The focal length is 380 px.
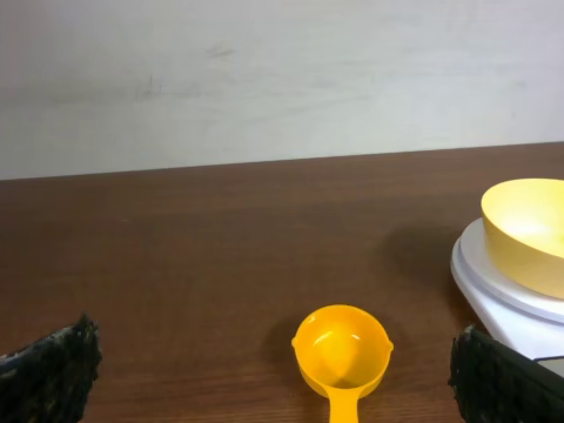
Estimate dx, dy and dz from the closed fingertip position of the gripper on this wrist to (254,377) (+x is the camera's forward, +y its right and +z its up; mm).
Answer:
(186, -19, -89)

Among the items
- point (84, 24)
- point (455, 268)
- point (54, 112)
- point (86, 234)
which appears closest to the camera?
point (455, 268)

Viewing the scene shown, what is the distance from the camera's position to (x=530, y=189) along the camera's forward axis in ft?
1.111

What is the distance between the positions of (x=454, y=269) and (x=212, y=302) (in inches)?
8.78

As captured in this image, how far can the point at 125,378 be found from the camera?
28.5cm

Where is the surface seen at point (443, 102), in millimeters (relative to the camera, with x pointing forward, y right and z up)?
(591, 251, 169)

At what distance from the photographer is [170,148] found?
0.608 metres

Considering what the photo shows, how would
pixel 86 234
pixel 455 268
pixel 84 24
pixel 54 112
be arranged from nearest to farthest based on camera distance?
pixel 455 268, pixel 86 234, pixel 84 24, pixel 54 112

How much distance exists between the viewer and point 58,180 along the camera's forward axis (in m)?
0.602

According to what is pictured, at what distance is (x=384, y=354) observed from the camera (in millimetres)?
260

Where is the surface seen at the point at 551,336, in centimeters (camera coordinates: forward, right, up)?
(26.8, 19.1, -8.9)

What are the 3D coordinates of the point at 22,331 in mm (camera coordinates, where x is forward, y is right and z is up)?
(330, -227, -106)

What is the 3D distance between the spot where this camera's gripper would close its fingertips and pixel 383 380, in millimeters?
212

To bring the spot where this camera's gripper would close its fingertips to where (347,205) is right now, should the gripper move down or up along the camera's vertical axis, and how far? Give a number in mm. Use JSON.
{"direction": "up", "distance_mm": 42}

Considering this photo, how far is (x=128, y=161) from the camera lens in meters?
0.615

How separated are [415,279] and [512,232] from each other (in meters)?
0.096

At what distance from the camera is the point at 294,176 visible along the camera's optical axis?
0.567 m

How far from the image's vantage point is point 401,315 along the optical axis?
1.063 feet

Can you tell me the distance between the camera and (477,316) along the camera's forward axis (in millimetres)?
318

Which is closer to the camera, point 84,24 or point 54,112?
point 84,24

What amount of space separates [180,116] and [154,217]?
0.594ft

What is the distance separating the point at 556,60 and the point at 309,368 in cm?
59.6

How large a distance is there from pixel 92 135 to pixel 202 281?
357 mm

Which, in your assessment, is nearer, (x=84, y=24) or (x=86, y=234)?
(x=86, y=234)

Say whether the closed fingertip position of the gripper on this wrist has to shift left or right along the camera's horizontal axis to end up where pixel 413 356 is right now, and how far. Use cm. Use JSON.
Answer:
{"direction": "right", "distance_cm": 10.1}

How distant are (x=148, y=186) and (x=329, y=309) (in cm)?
38.4
